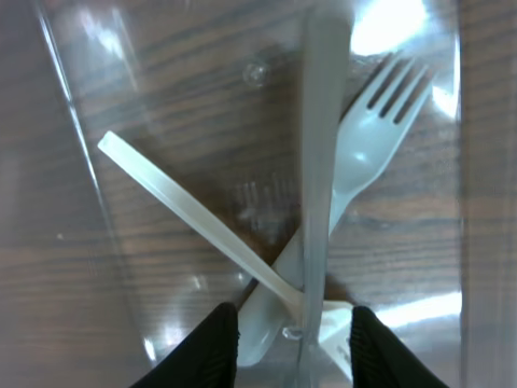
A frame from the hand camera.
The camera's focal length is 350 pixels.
Q: how far should the hand go to the side and up or down to be in front of the grey utensil near 316,162
A: 0.009m right, 0.021m up
Q: Advance the TCP 0.028m along its approach direction: would it remain short of the grey utensil near 316,162? Write 1 for yes and 0 for no.
A: 1
